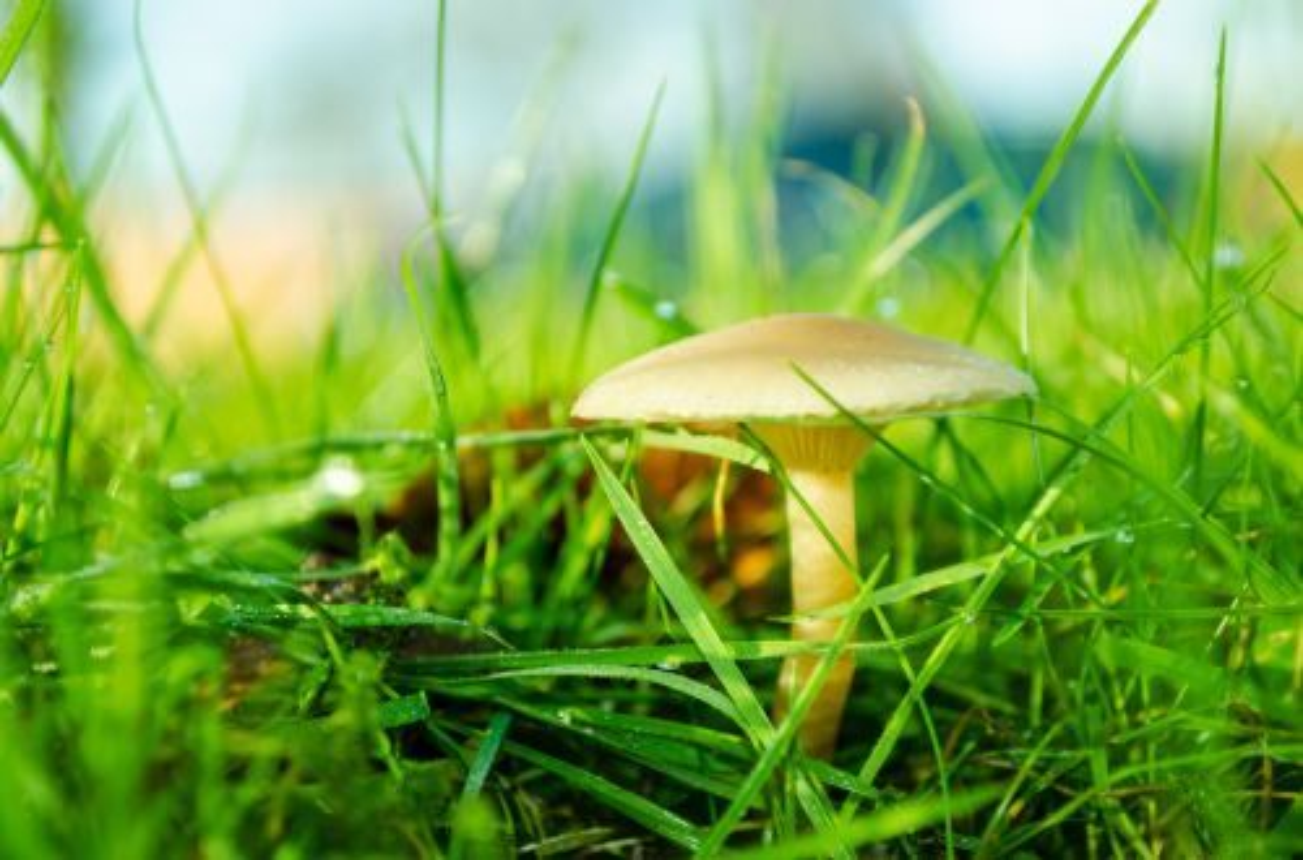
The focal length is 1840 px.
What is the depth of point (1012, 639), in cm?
21.0
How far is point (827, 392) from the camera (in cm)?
17.3
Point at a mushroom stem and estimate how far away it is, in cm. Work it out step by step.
Pixel: (819, 564)
Endpoints: (819, 428), (819, 757)
Size in pixels = 757 - 428 = 329 px
Real size: about 3.6 cm
Depth = focal length * real size / size in pixels = 1840 * 3.6 / 329 = 20.1 cm
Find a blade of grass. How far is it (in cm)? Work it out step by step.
Pixel: (1210, 264)
Endpoints: (1194, 488), (1226, 35)
Size in pixels = sqrt((1226 - 1194)^2 + (488 - 35)^2) = 454 px
Real size: about 4.7 cm
Depth = focal length * real size / size in pixels = 1840 * 4.7 / 454 = 19.0 cm
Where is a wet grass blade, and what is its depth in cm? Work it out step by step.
Pixel: (684, 600)
Endpoints: (582, 436), (767, 741)
Size in pixels = sqrt((767 - 582)^2 + (741 - 436)^2) = 357 px
Real size: about 3.3 cm
Depth = focal length * real size / size in pixels = 1840 * 3.3 / 357 = 17.0 cm
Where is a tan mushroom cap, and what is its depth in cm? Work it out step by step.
Pixel: (780, 387)
Endpoints: (577, 402), (1025, 376)
Size in pixels = sqrt((1025 - 577)^2 + (402 - 376)^2) = 449 px
Real size: about 4.3 cm
Depth = focal length * real size / size in pixels = 1840 * 4.3 / 449 = 17.6 cm
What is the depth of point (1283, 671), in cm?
18.6
